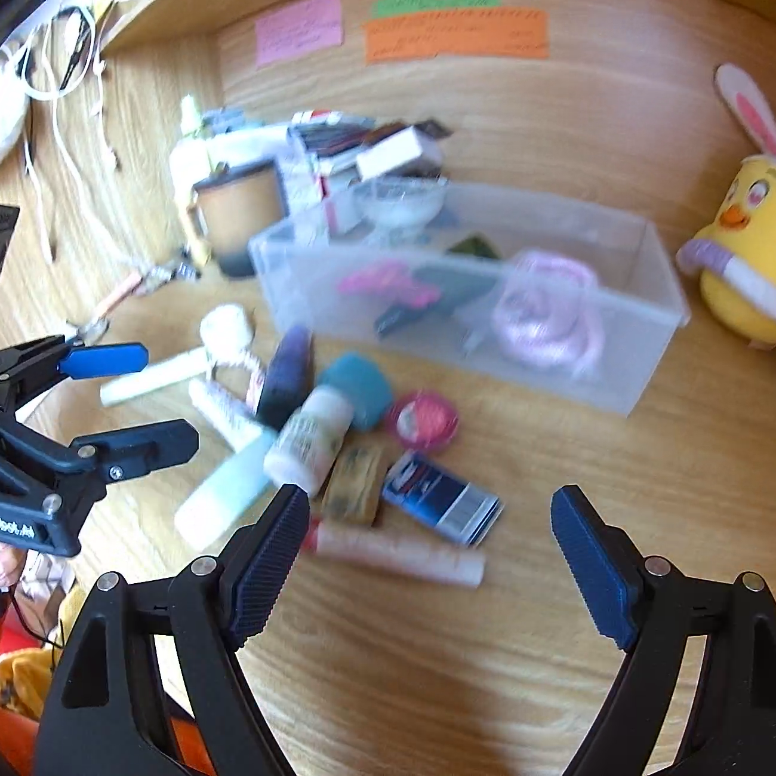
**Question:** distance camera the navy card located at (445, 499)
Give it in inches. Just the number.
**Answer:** 6.2

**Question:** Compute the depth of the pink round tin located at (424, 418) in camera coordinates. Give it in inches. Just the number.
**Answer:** 7.2

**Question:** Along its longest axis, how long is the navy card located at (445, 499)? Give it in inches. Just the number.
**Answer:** 2.1

